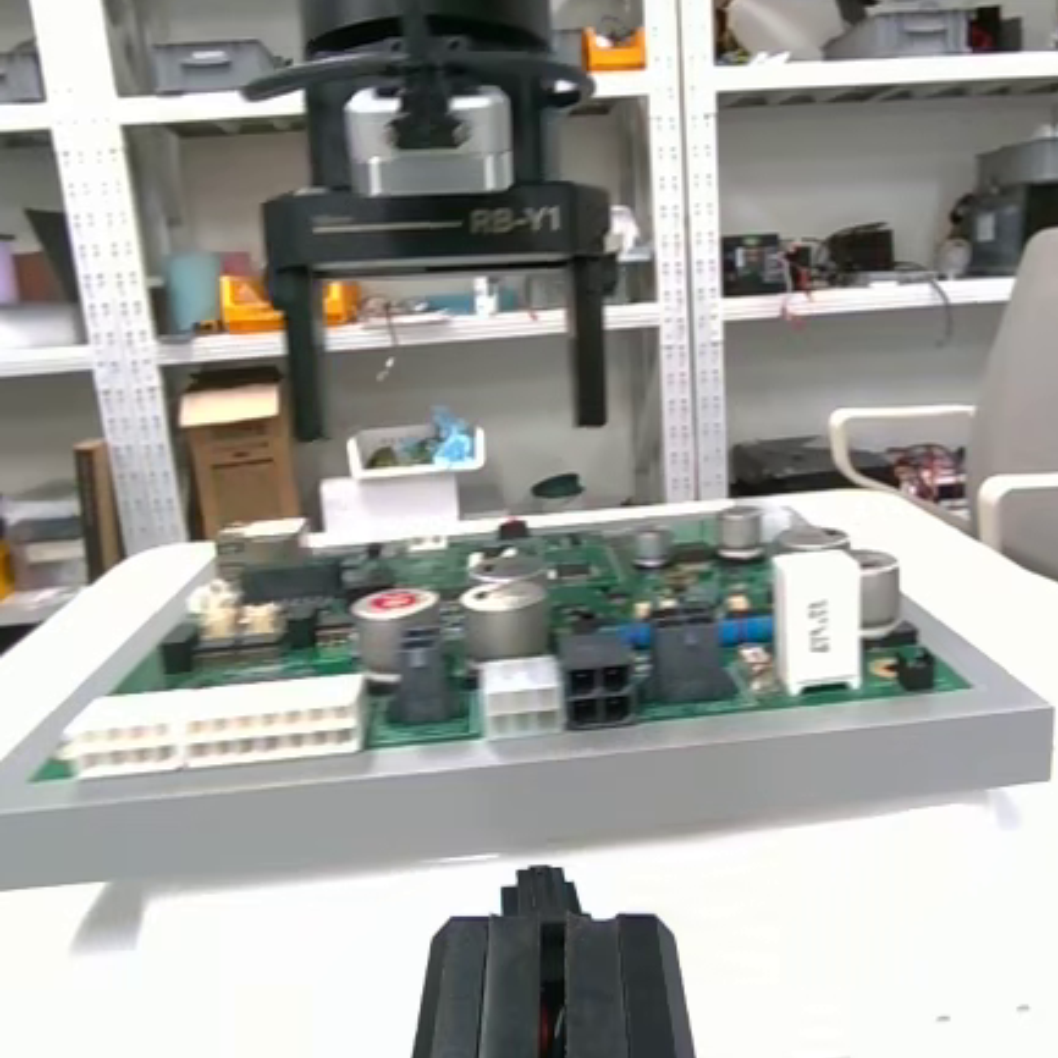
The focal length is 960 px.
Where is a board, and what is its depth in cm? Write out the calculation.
Position in the image: (563, 675)
Edge pixels: (76, 717), (973, 645)
Size in the image = √((973 − 76)² + (717 − 645)²) = 900 px
Actual size ≈ 18.2 cm
Depth = focal length × actual size ÷ size in the image = 960 × 18.2 ÷ 900 = 19.4 cm
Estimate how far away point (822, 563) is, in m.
0.19
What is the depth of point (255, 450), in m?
2.35
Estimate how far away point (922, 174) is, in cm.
270.9
